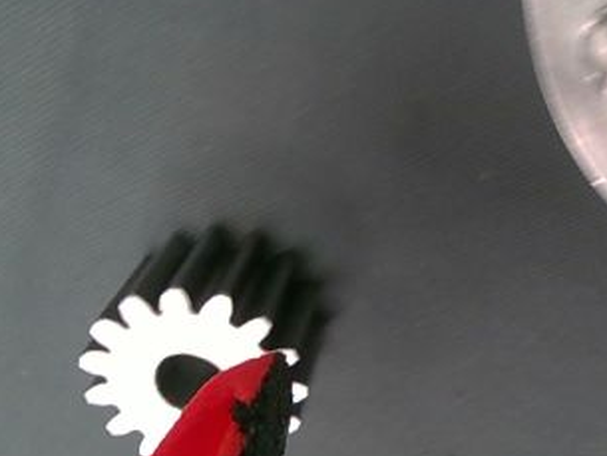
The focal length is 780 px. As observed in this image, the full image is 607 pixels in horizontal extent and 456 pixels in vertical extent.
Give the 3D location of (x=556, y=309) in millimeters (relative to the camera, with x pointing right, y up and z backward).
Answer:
(52, -17, -153)

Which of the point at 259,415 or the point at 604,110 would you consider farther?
the point at 604,110

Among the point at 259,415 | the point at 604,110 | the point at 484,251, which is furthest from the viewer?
the point at 484,251

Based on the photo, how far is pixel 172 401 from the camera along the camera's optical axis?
153 mm

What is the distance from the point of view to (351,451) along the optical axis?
0.181 meters

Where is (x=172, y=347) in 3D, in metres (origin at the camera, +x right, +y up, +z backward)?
(-0.023, -0.021, -0.144)

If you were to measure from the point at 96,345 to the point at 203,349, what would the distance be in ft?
0.067

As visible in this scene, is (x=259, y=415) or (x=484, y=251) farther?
(x=484, y=251)

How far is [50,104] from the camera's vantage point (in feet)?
0.501

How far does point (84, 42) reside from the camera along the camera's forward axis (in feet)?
0.478

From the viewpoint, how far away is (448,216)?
0.148 metres

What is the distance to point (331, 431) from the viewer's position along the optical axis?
17.9cm

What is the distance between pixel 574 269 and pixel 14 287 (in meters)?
0.115

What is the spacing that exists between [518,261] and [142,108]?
0.077 m

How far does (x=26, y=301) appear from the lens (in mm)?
175

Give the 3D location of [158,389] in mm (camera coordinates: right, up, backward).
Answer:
(-26, -30, -151)

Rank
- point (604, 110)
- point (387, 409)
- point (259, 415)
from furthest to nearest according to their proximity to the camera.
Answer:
point (387, 409), point (604, 110), point (259, 415)

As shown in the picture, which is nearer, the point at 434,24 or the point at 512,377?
the point at 434,24

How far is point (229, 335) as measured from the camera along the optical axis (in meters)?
0.141

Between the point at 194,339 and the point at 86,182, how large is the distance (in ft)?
0.131

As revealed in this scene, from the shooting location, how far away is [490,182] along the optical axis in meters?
0.143

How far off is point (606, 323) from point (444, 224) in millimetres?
40
